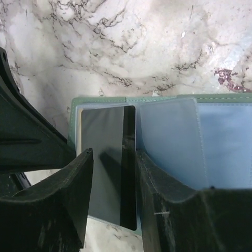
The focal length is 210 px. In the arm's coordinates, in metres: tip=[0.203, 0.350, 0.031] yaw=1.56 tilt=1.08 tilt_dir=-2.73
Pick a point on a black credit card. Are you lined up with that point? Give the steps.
Black credit card: pixel (101, 126)
Going straight down, the gripper lands at: (114, 154)
Error right in the image: about -0.011 m
Error up in the image: about 0.022 m
Image right, in the arm's axes = (cos(yaw), sin(yaw)) = (cos(1.56), sin(1.56)) = (0.011, 1.000)
Image up, in the arm's axes = (-sin(yaw), cos(yaw)) = (-1.000, 0.011)
Move = error right * image right + error up * image up = -0.011 * (0.011, 1.000) + 0.022 * (-1.000, 0.011) = (-0.022, -0.011) m
New position = tip + move = (0.203, 0.350) + (-0.022, -0.011) = (0.181, 0.339) m
Distance to move = sqrt((-0.022)^2 + (-0.011)^2) = 0.025 m
Lined up (within 0.02 m)? 0.025 >= 0.02, so no
